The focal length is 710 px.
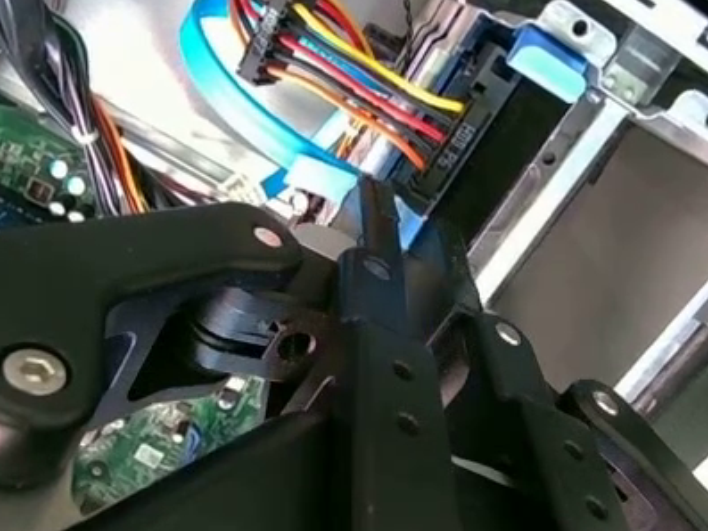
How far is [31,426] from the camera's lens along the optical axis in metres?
0.064

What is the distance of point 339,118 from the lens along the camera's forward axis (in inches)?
9.82

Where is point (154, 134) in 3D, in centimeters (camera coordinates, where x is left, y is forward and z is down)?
(8.9, 31.7, -5.9)

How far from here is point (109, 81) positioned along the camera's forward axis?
1.017 feet

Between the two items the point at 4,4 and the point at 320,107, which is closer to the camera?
the point at 4,4

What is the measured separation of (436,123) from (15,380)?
11.6cm

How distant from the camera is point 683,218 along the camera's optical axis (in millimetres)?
214

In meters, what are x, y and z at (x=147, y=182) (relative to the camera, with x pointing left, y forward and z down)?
(0.077, 0.262, -0.031)

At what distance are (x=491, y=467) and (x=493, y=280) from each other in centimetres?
8.0

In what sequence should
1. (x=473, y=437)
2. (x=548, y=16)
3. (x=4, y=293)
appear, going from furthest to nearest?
(x=548, y=16) → (x=473, y=437) → (x=4, y=293)

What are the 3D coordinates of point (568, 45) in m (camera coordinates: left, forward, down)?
(-0.045, 0.150, -0.046)

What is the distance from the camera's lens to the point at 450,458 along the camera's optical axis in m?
0.082

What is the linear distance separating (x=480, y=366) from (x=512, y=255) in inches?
2.46

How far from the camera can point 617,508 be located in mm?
86

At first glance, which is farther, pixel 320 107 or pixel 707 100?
pixel 320 107

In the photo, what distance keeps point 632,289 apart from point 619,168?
7.4 centimetres

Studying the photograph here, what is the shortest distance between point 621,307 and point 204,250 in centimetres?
16.6

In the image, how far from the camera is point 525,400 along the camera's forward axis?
10.4 centimetres

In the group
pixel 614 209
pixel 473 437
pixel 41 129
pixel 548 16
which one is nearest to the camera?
pixel 473 437

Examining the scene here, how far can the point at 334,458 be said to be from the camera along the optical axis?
0.266 ft

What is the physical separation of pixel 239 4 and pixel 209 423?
0.239 m

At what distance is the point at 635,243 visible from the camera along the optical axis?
0.237 meters

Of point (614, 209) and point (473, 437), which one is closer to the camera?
point (473, 437)
